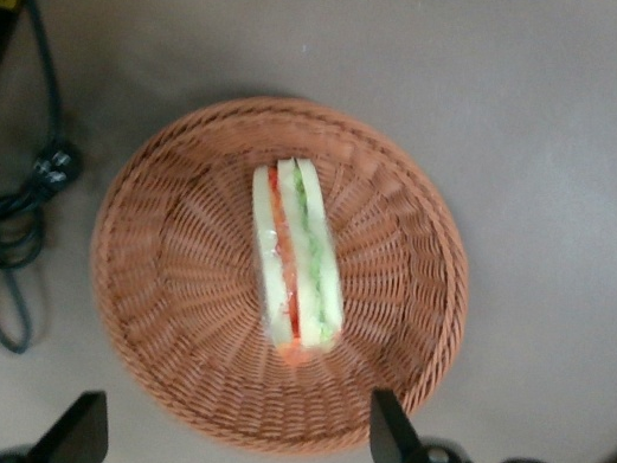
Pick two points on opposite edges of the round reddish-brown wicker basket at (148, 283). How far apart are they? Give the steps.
True span ≈ 28.3 cm
Edges: (130, 370), (429, 180)
Span in pixels = √((429 − 130)² + (370 − 180)²) = 354 px
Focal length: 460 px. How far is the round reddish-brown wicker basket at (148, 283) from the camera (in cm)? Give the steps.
Depth = focal length × true span / span in pixels = 460 × 28.3 / 354 = 36.8 cm
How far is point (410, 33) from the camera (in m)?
0.349
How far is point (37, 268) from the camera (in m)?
0.431
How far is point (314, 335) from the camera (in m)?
0.294
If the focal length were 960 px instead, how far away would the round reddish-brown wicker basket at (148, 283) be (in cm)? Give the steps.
Depth = focal length × true span / span in pixels = 960 × 28.3 / 354 = 76.7 cm
